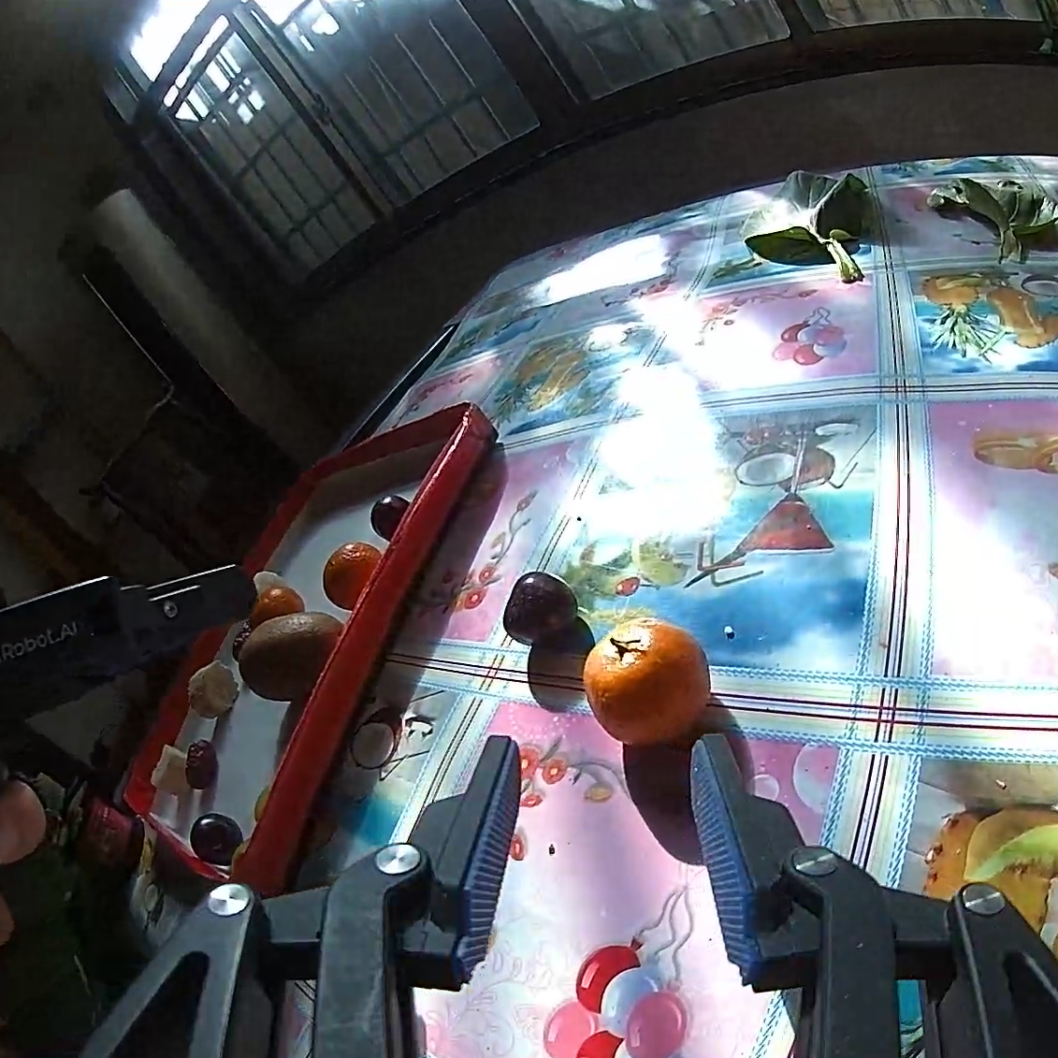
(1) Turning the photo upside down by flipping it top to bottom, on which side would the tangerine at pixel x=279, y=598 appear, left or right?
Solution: Left.
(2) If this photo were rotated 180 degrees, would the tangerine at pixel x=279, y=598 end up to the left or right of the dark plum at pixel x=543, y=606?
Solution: Right.
